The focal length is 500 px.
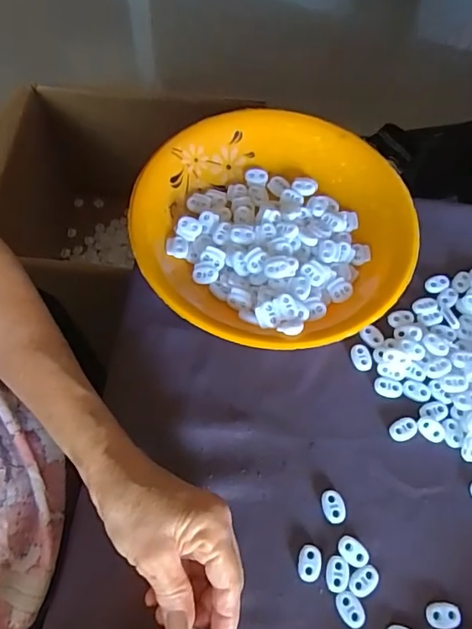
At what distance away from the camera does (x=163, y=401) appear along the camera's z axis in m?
0.393

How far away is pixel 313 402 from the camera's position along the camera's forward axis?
1.329 feet

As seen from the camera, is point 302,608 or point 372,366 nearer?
point 302,608

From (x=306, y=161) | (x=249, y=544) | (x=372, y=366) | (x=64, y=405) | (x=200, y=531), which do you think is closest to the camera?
(x=200, y=531)

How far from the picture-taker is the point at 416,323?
43.7 centimetres

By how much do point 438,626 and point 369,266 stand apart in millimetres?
274

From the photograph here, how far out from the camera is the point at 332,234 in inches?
17.95

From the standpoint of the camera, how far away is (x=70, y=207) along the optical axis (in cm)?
115.3

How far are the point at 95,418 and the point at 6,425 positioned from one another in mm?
77

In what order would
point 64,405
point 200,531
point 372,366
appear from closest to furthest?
point 200,531 → point 64,405 → point 372,366

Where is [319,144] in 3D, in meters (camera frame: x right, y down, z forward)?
(0.082, -0.166, 0.492)

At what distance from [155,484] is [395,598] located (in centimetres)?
18.6

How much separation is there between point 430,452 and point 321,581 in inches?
5.04

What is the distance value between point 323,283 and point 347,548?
0.667 ft

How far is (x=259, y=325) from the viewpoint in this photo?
0.397 meters

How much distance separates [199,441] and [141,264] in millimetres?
148

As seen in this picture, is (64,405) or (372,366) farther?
(372,366)

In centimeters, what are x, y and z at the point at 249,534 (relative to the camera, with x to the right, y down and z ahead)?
(0.9, 15.7, 36.0)

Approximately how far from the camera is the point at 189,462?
1.234 ft

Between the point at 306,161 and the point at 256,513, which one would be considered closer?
the point at 256,513

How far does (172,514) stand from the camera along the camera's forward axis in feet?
0.966

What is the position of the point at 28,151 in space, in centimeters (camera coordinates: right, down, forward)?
(-47.4, -37.4, 115.3)

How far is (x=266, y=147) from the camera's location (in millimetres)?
497
